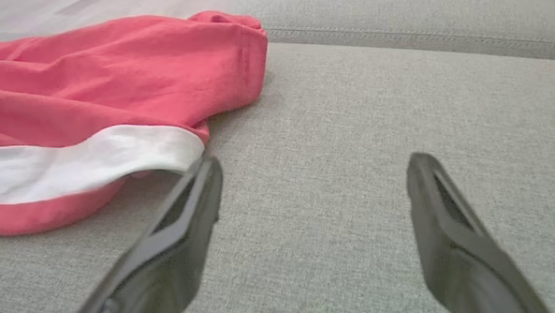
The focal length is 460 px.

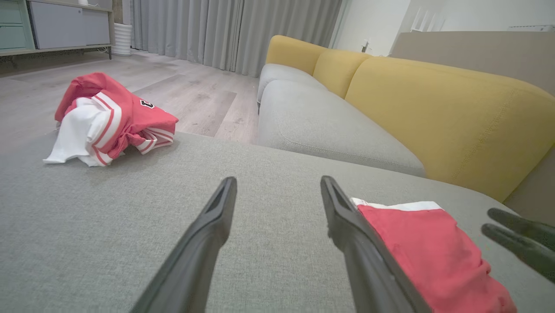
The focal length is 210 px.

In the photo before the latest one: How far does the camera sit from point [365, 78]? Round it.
approximately 36cm
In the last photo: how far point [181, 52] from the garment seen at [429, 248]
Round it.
approximately 402cm
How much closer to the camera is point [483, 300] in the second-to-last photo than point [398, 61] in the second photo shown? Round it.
111cm
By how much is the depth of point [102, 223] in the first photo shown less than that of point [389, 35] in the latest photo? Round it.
153cm
